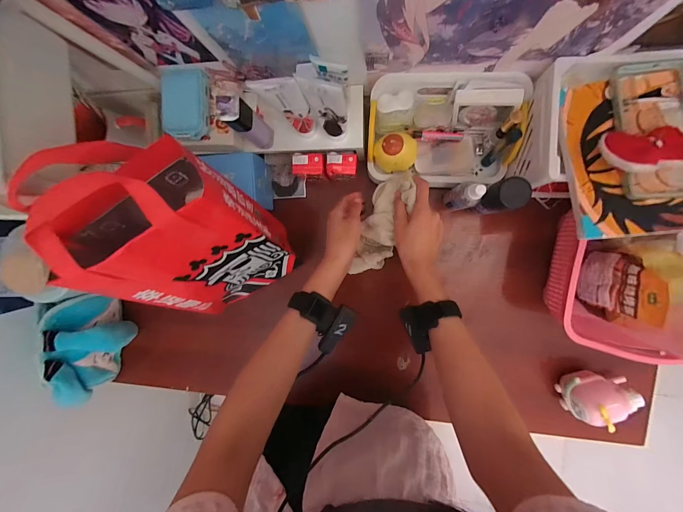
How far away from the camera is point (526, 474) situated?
0.283 m

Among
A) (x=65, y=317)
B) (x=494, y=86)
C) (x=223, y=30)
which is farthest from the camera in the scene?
(x=65, y=317)

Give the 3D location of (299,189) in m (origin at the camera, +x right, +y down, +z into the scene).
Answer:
(-0.080, -0.126, 0.552)

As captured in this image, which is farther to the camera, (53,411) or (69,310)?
(53,411)

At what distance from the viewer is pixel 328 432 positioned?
444 mm

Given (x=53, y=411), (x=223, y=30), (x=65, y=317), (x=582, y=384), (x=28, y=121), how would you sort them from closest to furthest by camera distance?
(x=28, y=121) < (x=223, y=30) < (x=582, y=384) < (x=65, y=317) < (x=53, y=411)

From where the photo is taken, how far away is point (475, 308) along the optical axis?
544 millimetres

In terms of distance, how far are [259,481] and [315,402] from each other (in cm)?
20.3

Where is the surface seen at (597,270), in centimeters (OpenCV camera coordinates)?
(38.5, 2.2, 43.7)

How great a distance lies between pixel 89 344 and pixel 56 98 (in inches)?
18.16

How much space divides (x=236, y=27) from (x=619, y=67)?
0.461m

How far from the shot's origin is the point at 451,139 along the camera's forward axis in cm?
47.5

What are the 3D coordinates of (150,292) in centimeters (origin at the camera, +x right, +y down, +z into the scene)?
(-25.1, 4.8, 38.2)

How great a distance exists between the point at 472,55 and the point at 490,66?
0.042m

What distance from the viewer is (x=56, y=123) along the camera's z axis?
0.309 meters

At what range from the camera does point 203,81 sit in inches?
16.40

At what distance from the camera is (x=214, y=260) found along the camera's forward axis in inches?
14.86

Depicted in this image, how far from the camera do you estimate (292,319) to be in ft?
1.157

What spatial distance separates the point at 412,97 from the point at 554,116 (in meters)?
0.189

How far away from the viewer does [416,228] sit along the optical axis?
0.424 metres

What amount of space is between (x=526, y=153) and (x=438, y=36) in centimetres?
21.7

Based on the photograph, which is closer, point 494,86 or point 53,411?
point 494,86

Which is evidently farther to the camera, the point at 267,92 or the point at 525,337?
the point at 525,337
